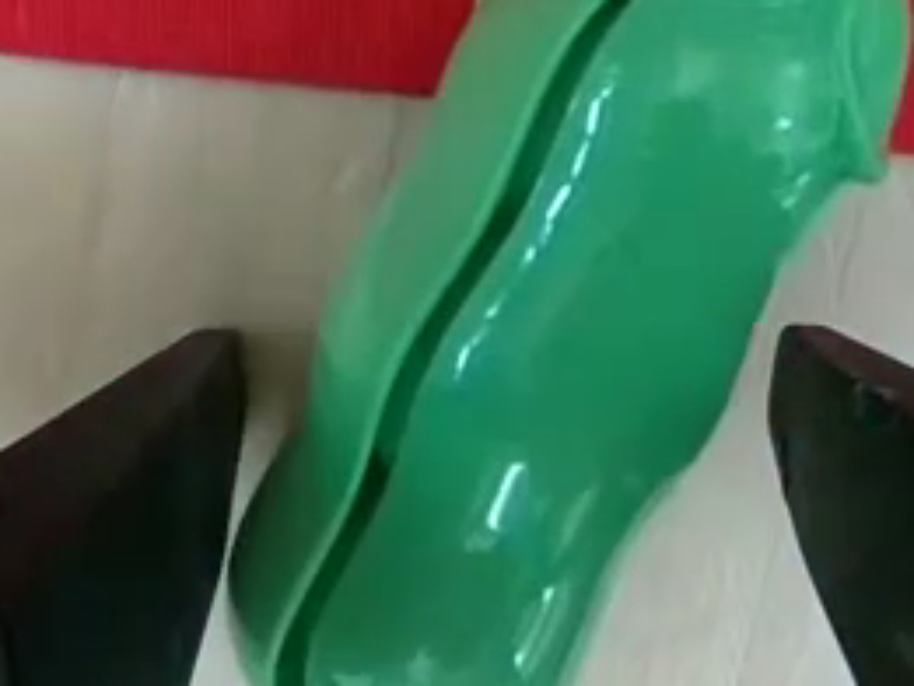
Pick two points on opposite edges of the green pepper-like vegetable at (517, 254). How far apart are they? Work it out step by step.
True size ~ 2.9 cm
Opposite edges: (397, 181), (732, 384)
Size in the image = sqrt((732 - 397)**2 + (384 - 181)**2) = 392 px
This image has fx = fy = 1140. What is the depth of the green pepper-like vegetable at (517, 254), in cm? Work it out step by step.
Depth = focal length * true size / size in the image = 1140 * 2.9 / 392 = 8.4 cm
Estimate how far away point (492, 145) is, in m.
0.080
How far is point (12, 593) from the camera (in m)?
0.062
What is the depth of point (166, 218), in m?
0.102
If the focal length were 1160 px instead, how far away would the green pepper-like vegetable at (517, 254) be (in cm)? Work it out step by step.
Depth = focal length * true size / size in the image = 1160 * 2.9 / 392 = 8.6 cm
